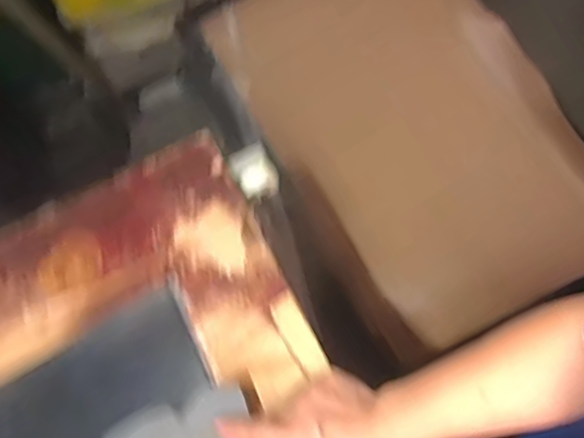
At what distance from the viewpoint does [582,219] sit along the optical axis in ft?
3.06

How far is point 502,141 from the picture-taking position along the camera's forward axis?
102.0 cm

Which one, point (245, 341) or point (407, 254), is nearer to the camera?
point (245, 341)

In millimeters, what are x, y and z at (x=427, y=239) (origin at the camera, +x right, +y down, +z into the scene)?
(255, 37, 986)

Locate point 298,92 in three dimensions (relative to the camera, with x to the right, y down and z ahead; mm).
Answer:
(17, -256, 1082)

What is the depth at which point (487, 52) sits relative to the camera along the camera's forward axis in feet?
3.47

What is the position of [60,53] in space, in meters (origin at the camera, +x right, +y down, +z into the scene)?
(-0.600, -0.451, 1.560)

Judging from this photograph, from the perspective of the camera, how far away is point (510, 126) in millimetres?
1024

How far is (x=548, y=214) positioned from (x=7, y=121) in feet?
5.08

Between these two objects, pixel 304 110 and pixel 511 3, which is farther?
pixel 511 3

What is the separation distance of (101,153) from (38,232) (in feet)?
4.30

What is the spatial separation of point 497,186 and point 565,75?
912 millimetres

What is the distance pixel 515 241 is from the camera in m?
0.96

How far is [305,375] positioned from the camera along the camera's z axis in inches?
21.95

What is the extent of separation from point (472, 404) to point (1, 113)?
66.34 inches

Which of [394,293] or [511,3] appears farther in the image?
[511,3]

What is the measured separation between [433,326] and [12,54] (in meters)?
1.39

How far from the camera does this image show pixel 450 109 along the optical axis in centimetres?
106.0

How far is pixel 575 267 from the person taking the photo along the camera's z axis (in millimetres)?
932

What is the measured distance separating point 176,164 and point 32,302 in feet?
0.65

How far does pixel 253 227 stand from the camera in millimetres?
628

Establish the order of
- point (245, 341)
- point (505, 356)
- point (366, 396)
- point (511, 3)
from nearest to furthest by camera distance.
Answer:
1. point (505, 356)
2. point (366, 396)
3. point (245, 341)
4. point (511, 3)

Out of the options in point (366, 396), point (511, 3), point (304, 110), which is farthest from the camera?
point (511, 3)
